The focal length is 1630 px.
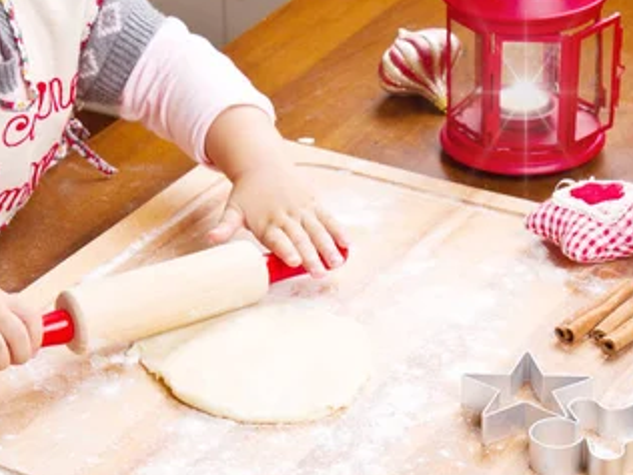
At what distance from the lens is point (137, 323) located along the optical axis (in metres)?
1.18

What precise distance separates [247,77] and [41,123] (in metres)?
0.27

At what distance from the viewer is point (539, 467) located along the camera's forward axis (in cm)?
105

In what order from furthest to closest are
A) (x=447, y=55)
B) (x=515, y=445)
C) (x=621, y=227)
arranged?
(x=447, y=55)
(x=621, y=227)
(x=515, y=445)

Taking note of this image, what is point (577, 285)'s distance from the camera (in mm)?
1250

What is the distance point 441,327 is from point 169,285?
203 millimetres

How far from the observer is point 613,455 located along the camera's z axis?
1.03 metres

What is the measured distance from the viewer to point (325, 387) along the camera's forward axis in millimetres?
1127

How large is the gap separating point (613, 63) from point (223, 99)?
0.35 meters

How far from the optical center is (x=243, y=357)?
1171 millimetres

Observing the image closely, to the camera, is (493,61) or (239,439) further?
(493,61)

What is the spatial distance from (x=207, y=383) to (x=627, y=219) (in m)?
0.36

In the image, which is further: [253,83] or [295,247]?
[253,83]

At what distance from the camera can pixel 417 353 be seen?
118cm

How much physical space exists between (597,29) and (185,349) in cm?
49

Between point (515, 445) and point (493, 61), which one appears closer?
point (515, 445)

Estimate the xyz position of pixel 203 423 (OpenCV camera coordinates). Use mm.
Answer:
(-77, 126, 1104)

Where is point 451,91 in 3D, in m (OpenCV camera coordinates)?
(0.13, -0.14, 1.52)

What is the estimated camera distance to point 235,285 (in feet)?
4.01

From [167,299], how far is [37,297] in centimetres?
13

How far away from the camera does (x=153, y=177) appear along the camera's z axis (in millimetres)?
1464

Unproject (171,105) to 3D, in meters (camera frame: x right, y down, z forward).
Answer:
(-0.13, -0.12, 1.45)

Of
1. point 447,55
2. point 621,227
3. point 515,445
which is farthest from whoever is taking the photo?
point 447,55
